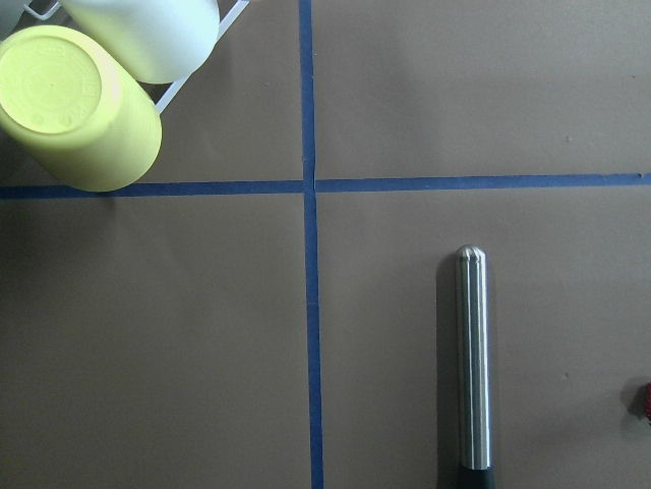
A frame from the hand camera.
Q: how far is pixel [225, 260] from pixel [221, 26] in real life
In metres, please.
A: roughly 0.177 m
Q: If I'm looking through this camera, how far away is pixel [221, 26] (metres)?
A: roughly 0.356 m
Q: How far back from the lens is pixel [317, 18] (metres)?
A: roughly 0.362 m
